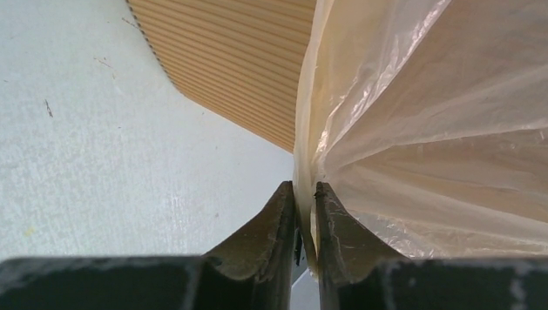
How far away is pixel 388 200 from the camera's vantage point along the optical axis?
0.612ft

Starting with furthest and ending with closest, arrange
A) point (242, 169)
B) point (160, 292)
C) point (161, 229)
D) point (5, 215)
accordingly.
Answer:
point (242, 169), point (161, 229), point (5, 215), point (160, 292)

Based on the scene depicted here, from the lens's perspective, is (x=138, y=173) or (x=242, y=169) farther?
(x=242, y=169)

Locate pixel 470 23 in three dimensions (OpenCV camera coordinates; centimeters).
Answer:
(8.9, -6.0, 16.0)

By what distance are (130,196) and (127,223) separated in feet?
0.07

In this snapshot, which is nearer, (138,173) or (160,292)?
(160,292)

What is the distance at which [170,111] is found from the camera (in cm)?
28.0

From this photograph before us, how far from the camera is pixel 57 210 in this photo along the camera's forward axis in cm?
23.8

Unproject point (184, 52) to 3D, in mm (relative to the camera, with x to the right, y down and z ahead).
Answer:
(-48, -56, 207)

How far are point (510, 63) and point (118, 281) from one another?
196mm

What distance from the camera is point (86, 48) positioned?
215 mm

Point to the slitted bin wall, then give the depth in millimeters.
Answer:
(225, 10), 153 millimeters

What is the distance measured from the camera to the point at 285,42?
5.58 inches

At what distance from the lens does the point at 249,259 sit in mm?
76

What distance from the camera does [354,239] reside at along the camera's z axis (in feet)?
0.28

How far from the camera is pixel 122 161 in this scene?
0.26m

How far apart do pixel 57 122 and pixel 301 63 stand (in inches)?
5.97

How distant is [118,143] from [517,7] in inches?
9.44
